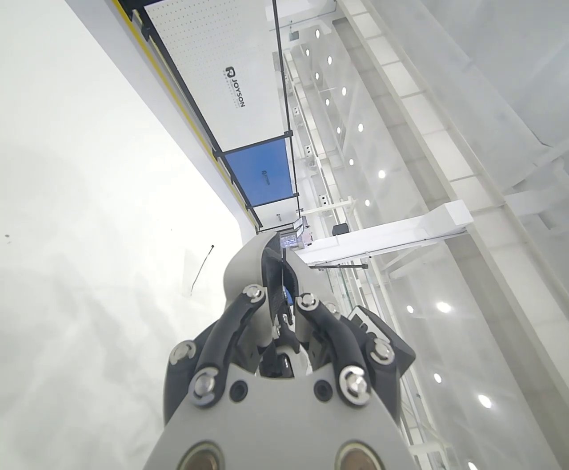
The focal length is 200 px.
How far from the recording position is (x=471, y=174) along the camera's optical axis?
2753 mm

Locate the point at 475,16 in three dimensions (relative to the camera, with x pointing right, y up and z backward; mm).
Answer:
(2371, 2649, -2368)

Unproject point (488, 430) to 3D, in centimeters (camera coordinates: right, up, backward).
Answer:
(293.5, -266.4, -273.9)

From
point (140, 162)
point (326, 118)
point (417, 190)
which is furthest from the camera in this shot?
point (326, 118)

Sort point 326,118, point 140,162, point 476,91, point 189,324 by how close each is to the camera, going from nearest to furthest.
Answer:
point 140,162
point 189,324
point 476,91
point 326,118

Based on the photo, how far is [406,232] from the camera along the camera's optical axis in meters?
3.016

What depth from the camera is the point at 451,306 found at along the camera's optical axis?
120.44 inches

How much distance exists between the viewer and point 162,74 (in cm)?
137.2

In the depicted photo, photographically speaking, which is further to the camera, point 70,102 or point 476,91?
point 476,91

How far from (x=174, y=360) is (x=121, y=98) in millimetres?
357

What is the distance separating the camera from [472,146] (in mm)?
2672

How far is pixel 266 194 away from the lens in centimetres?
263.1

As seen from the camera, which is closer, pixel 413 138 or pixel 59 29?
pixel 59 29

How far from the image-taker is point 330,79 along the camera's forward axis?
4880 mm

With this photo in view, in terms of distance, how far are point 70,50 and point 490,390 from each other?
451.7 centimetres

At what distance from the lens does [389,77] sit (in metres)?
3.362

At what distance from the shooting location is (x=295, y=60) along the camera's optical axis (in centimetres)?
541.0

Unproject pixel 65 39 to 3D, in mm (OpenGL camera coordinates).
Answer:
(-218, 205, -205)

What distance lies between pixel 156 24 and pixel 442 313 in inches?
185.13

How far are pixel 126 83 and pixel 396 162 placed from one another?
4311mm

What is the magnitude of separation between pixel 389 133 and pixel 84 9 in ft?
14.033

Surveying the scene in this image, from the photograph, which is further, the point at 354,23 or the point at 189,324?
the point at 354,23

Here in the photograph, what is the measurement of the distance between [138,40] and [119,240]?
167.0 cm
